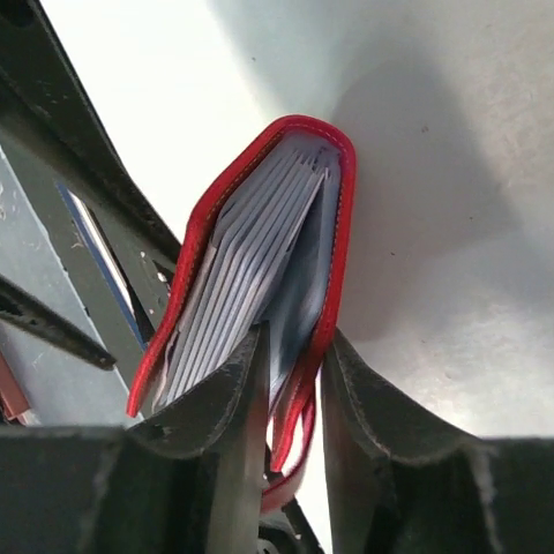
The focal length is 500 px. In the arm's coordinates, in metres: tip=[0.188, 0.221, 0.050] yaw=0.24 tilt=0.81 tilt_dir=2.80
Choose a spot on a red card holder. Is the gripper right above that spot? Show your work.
Red card holder: at (297, 397)
Spot straight below the gripper: (373, 282)
Error right in the picture ≈ 0.012 m (as if seen from straight overhead; perspective puts the point's pixel left of the landing spot)
Error up in the picture ≈ -0.010 m
Picture right, in the arm's axes = (cos(yaw), sin(yaw)) = (cos(0.24), sin(0.24)) = (0.971, 0.238)
Picture up, in the arm's axes = (-sin(yaw), cos(yaw)) = (-0.238, 0.971)
Move = error right × picture right + error up × picture up = 0.012 × (0.971, 0.238) + (-0.010) × (-0.238, 0.971) = (0.014, -0.007) m
Target = tip + move = (0.188, 0.221) + (0.014, -0.007) = (0.202, 0.214) m
Distance to move = √(0.014² + (-0.007)²) = 0.016 m
Lined up (within 0.02 m)? 0.016 < 0.02, so yes
